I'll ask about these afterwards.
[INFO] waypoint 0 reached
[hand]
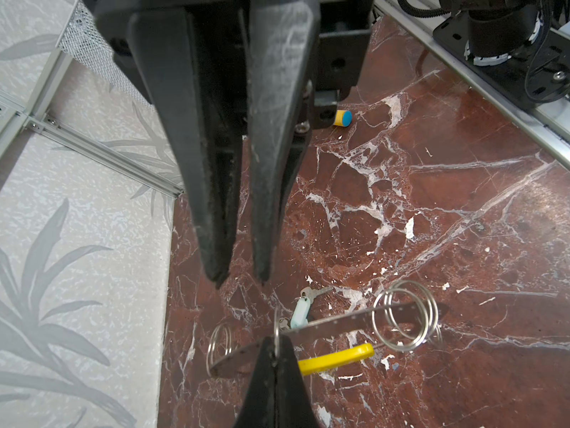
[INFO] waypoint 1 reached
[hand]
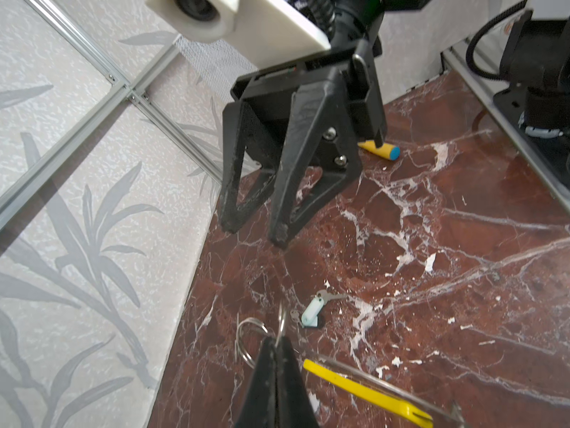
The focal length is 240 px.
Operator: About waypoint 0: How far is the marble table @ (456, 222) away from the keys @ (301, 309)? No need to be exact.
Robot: Approximately 23 cm.
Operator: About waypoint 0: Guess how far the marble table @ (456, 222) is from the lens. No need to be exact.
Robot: Approximately 29 cm.
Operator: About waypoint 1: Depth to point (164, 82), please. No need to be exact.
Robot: Approximately 66 cm.
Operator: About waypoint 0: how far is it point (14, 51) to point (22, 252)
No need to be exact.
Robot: Approximately 38 cm.
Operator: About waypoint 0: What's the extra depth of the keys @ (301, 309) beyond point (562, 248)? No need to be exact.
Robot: Approximately 13 cm.
